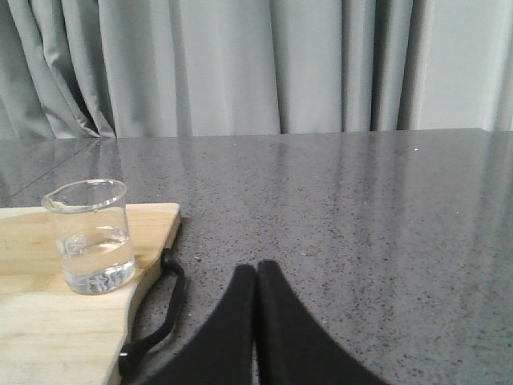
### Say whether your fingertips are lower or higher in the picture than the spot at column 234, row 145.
lower

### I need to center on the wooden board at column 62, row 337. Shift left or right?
left

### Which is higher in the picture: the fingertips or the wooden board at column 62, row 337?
the fingertips

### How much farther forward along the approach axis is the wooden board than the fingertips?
75 millimetres

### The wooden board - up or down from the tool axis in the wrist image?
down

